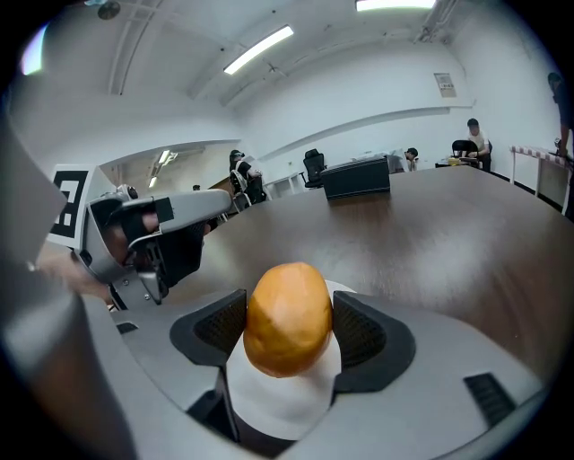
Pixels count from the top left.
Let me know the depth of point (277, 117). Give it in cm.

300.9

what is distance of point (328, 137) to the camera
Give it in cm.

287.1

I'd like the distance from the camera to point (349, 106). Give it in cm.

228.3

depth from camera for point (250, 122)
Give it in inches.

131.1

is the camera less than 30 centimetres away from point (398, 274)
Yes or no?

Yes.

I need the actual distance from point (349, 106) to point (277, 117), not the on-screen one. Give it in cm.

180.0

